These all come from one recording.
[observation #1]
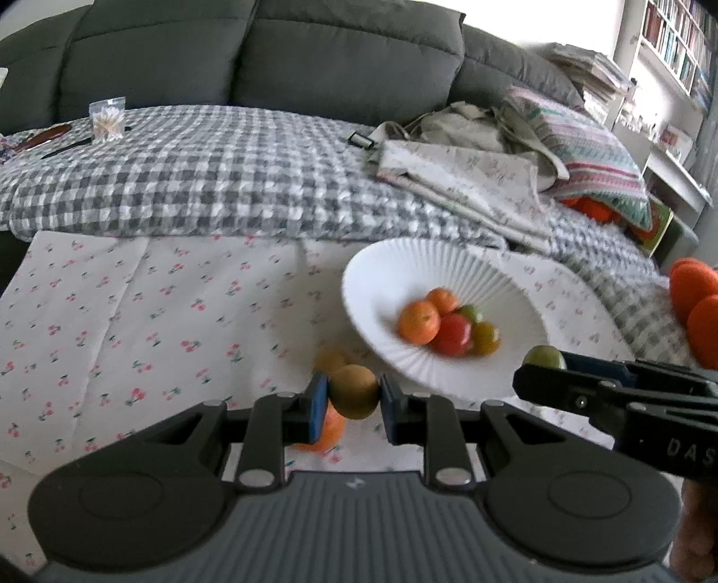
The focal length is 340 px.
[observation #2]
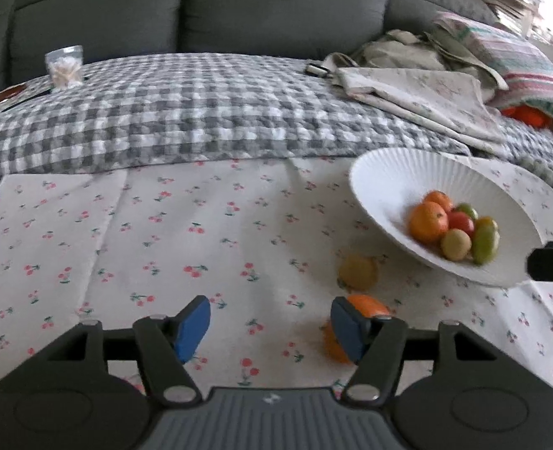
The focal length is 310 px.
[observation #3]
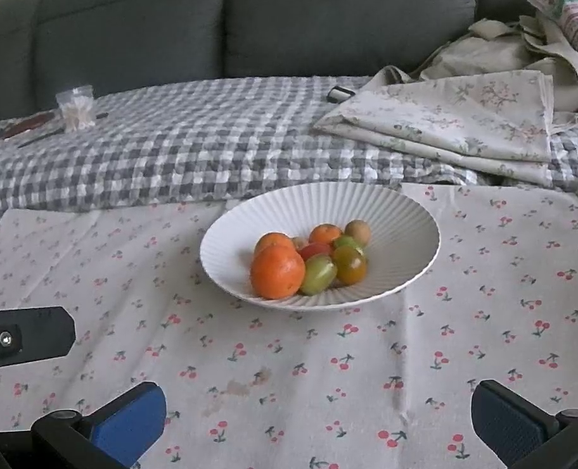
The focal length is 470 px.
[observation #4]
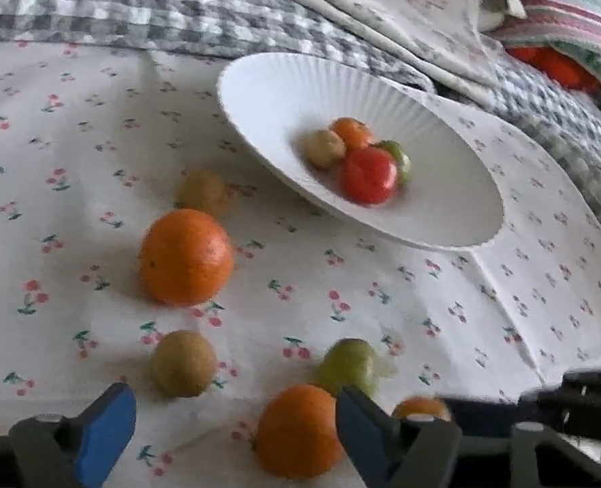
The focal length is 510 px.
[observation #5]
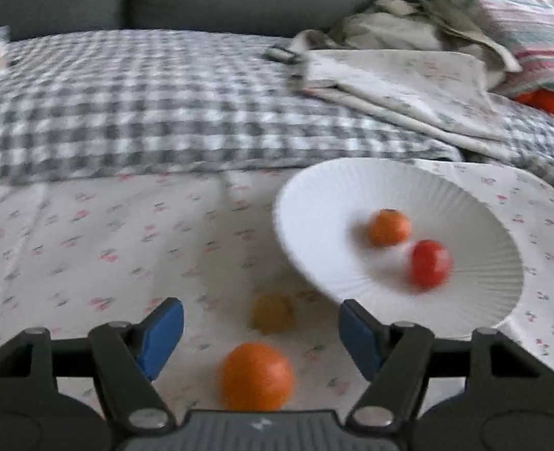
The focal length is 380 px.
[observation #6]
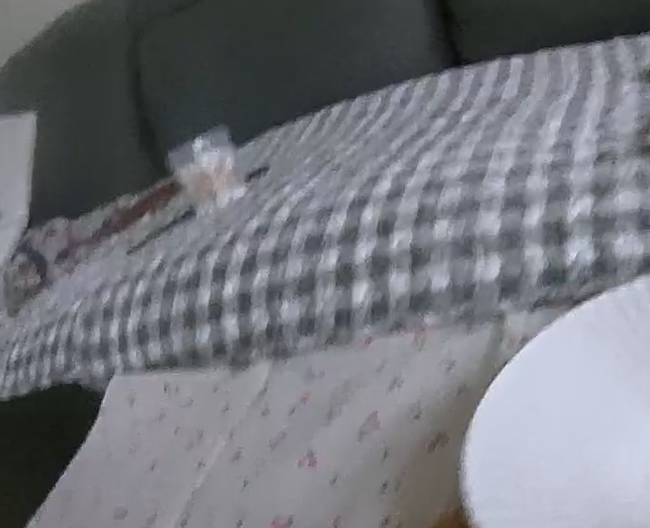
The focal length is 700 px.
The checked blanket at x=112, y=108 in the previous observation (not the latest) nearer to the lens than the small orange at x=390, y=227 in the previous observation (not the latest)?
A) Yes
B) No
B
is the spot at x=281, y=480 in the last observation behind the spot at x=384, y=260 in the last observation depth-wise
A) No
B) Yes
A
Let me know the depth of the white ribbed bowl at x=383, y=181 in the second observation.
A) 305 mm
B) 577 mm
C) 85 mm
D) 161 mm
A
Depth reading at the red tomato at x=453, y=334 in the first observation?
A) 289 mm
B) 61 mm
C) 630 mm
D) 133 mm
A
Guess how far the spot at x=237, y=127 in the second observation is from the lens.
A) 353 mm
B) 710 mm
A
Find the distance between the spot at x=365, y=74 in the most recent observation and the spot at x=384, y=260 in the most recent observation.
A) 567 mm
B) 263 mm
A
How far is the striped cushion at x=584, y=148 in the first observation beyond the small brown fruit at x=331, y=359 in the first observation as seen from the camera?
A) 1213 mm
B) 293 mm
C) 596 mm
B
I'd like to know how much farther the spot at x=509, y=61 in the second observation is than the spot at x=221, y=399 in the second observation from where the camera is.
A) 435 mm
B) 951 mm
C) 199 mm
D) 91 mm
A
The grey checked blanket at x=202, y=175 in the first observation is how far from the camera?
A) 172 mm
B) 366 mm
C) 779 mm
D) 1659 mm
B
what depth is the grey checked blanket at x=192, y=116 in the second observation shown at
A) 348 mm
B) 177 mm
A
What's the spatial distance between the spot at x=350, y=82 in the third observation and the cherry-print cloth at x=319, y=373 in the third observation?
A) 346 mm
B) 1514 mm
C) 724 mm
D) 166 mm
C
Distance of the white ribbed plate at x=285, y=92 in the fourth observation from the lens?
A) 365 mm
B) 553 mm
A
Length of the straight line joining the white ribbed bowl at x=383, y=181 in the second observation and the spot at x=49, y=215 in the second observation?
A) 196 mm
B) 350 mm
B
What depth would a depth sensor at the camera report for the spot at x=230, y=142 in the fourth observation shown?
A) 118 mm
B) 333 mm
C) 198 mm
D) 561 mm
B
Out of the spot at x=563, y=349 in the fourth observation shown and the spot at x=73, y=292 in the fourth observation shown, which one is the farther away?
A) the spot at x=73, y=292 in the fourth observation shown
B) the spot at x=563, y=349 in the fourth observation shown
B
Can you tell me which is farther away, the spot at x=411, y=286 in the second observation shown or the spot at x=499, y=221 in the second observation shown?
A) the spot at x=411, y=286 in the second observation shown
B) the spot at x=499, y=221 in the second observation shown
B
